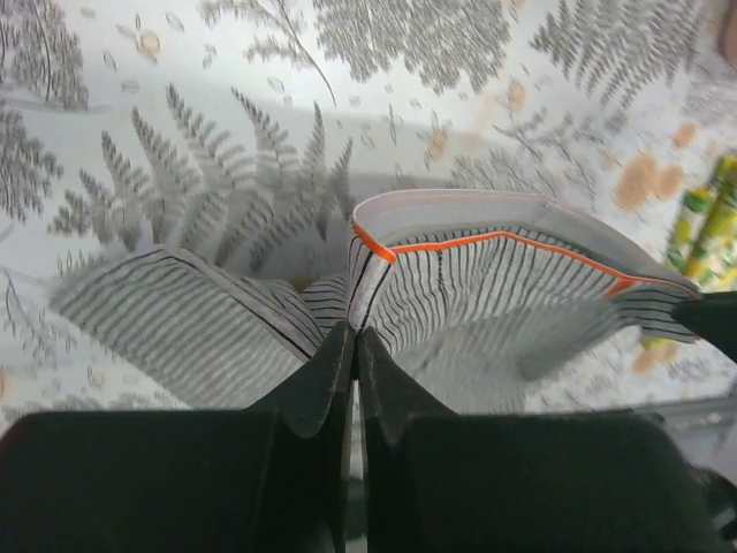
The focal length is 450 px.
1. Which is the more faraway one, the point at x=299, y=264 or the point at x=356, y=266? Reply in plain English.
The point at x=299, y=264 is deeper.
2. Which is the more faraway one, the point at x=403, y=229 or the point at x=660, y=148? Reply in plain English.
The point at x=660, y=148 is deeper.
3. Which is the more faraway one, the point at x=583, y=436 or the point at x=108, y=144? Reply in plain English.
The point at x=108, y=144 is deeper.
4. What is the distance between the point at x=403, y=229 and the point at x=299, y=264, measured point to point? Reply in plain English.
They're about 82mm apart.
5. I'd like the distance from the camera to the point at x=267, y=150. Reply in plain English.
About 238mm from the camera.
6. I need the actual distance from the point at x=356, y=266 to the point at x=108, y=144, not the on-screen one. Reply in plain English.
Close to 136mm.
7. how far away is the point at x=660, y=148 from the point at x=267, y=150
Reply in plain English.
Looks like 315mm.
